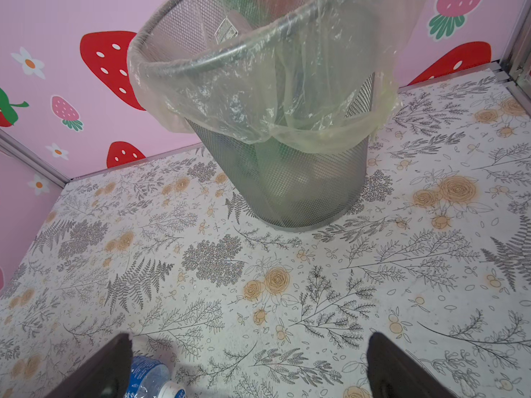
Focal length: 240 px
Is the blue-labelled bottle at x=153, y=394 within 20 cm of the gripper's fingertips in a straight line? No
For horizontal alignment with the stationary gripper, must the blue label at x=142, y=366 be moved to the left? No
